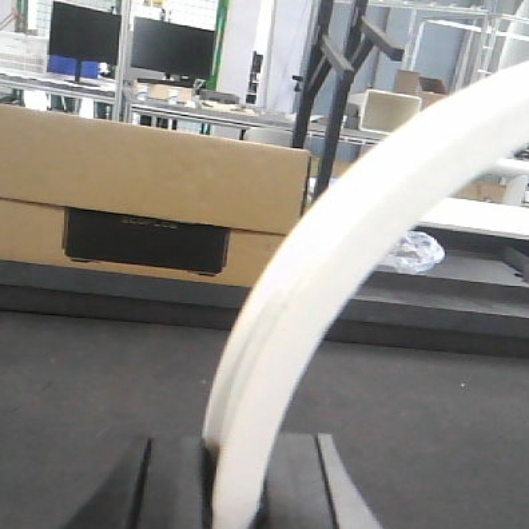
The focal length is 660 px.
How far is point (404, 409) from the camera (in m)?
0.874
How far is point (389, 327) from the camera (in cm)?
104.5
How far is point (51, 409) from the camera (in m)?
0.743
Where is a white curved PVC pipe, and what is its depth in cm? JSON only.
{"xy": [456, 139], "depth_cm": 8.4}
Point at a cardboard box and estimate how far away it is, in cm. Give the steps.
Pixel: (50, 159)
Edges: (137, 216), (150, 128)
Size in the image = √((150 - 137)² + (216 - 128)²) = 89 px
True size ≈ 12.3 cm
Distance = focal length × true size / size in the image = 660 × 12.3 / 89 = 91.2 cm
